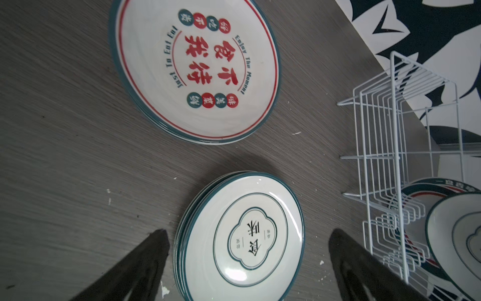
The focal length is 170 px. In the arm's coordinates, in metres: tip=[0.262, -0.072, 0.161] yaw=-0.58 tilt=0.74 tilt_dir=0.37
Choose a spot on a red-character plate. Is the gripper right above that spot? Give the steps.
Red-character plate: pixel (198, 68)
Where the gripper would land: (198, 201)
Error right in the picture ≈ -0.007 m
Error up in the picture ≈ 0.149 m
Picture right, in the arm's axes = (cos(yaw), sin(yaw)) = (cos(-0.58), sin(-0.58)) = (0.836, -0.548)
Picture up, in the arm's axes = (-sin(yaw), cos(yaw)) = (0.548, 0.836)
Move = error right × picture right + error up × picture up = -0.007 × (0.836, -0.548) + 0.149 × (0.548, 0.836) = (0.076, 0.128) m
New position = tip + move = (0.262, -0.072) + (0.076, 0.128) = (0.338, 0.056) m
Distance to move = √(0.076² + 0.128²) = 0.149 m
Lined up (within 0.02 m)? 0.149 ≥ 0.02, so no
